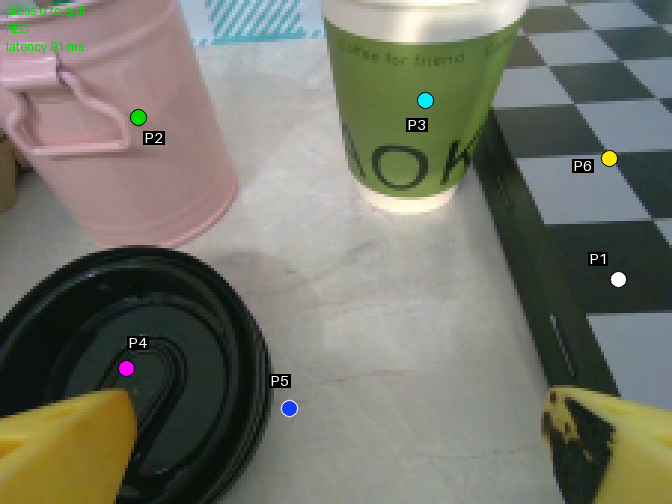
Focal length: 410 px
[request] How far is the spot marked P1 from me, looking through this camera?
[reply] about 139 millimetres
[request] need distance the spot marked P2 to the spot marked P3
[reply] about 114 millimetres
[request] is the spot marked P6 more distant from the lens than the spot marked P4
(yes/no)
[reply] yes
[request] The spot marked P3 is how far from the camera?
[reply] about 162 millimetres
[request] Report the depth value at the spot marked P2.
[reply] about 162 millimetres
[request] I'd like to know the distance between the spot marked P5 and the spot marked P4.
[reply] about 61 millimetres
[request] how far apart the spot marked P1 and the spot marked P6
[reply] about 68 millimetres
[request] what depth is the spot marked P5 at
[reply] about 160 millimetres
